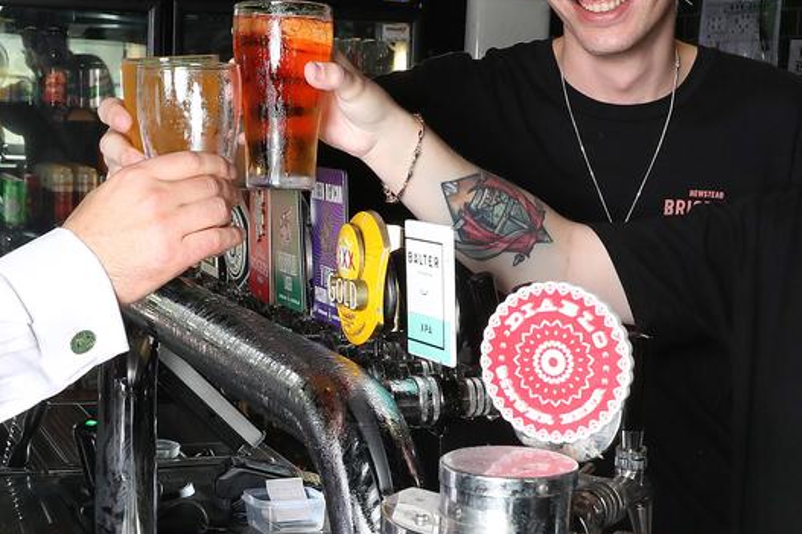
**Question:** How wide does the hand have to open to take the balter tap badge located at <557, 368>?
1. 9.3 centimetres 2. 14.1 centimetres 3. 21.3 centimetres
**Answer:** 1

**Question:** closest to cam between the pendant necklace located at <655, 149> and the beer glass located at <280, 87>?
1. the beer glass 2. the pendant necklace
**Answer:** 1

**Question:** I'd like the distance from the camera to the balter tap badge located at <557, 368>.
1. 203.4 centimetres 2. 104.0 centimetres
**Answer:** 2

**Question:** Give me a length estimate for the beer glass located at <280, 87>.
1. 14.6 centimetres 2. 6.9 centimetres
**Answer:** 1

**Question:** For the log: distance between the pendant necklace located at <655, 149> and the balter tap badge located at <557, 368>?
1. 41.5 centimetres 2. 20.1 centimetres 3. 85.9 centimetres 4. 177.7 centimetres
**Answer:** 3

